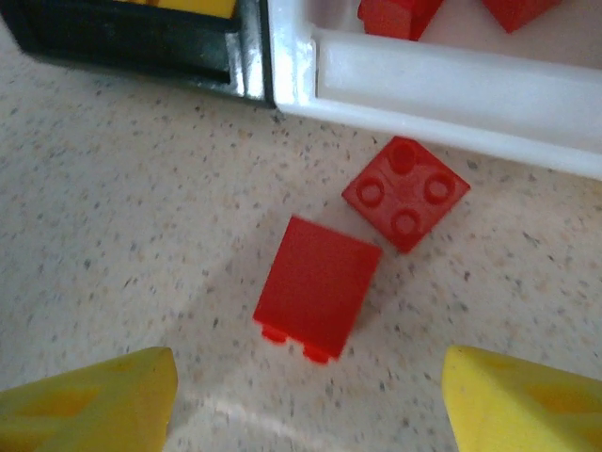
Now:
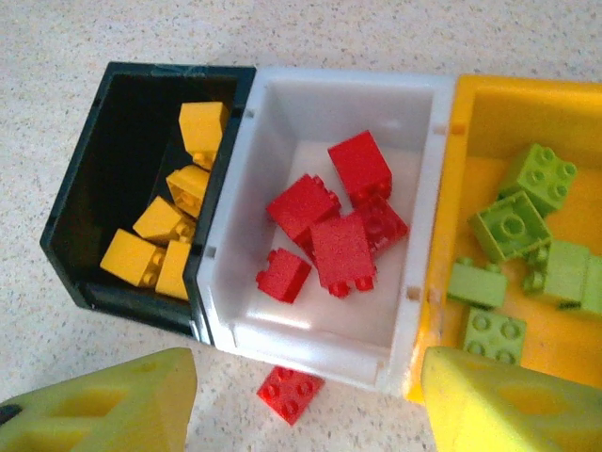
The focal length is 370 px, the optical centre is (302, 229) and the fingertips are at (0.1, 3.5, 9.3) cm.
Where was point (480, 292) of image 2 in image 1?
out of view
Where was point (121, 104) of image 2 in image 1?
out of view
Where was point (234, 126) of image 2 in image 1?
out of view
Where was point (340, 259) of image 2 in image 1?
out of view
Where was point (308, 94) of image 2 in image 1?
out of view
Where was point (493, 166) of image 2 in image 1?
out of view
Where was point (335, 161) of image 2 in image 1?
out of view
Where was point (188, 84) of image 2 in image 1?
out of view
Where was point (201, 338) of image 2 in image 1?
[248, 87]
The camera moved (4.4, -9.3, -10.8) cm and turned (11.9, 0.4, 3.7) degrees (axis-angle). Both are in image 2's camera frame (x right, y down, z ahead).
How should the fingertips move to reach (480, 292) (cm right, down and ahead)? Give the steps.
Same point in image 1: out of view, so can't triangulate
Depth ≈ 21.0 cm
Right of the camera = (x - centre x) · depth / focal length = (480 - 302) · 21.0 / 370 = 10.1 cm
Down from the camera = (y - centre y) · depth / focal length = (292 - 229) · 21.0 / 370 = 3.6 cm
From the fingertips = (right, down, depth) - fingertips = (10.1, 3.6, 21.0) - (0.1, 3.5, 9.3) = (10.0, 0.1, 11.7) cm
Would closing now pinch that exact spot? no
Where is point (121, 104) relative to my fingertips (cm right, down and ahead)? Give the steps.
Same point in image 1: out of view, so can't triangulate
Depth ≈ 27.5 cm
Right of the camera ≈ -13.6 cm
Down from the camera ≈ -9.4 cm
From the fingertips = (right, down, depth) - fingertips = (-13.6, -9.4, 27.5) - (0.1, 3.5, 9.3) = (-13.7, -12.9, 18.2) cm
Would closing now pinch that exact spot? no
